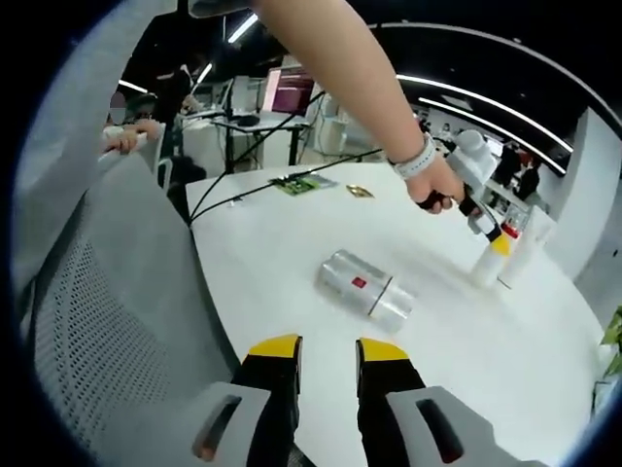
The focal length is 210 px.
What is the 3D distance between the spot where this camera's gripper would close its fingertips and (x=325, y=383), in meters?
0.083

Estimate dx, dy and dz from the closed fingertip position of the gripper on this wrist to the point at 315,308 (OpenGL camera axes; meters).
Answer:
(-0.021, -0.020, -0.102)

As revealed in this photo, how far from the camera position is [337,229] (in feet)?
1.216

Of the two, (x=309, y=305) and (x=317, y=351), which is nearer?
(x=317, y=351)

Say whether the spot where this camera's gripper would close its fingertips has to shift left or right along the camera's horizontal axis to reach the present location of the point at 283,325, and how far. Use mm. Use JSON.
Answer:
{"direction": "left", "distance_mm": 54}

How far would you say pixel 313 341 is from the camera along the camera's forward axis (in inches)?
7.74

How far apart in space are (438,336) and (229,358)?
0.812 ft

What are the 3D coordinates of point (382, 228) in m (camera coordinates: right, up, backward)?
(0.118, 0.031, -0.403)

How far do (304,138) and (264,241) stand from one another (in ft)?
13.880

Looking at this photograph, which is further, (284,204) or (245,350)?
(284,204)

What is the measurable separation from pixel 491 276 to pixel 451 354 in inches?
7.42

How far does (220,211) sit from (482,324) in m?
0.501

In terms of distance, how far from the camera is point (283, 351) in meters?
0.086

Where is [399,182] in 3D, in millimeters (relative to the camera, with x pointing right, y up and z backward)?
(278, 223, -693)

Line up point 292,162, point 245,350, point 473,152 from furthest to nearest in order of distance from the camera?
point 292,162, point 473,152, point 245,350

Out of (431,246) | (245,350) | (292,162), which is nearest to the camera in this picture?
(245,350)

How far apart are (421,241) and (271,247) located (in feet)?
0.956

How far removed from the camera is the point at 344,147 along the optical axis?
2.537 m

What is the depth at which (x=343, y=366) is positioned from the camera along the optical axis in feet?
0.583

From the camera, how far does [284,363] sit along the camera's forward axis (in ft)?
0.254

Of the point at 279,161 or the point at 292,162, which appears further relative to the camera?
the point at 279,161

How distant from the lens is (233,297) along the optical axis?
0.220 metres

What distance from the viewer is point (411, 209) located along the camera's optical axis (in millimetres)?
510

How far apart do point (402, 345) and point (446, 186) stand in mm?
213

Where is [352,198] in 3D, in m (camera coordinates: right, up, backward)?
(0.070, 0.108, -0.490)

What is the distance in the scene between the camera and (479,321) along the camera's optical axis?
0.238m

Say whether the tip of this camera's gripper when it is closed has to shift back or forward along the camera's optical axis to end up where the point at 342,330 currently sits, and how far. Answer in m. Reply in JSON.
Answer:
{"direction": "forward", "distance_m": 0.084}
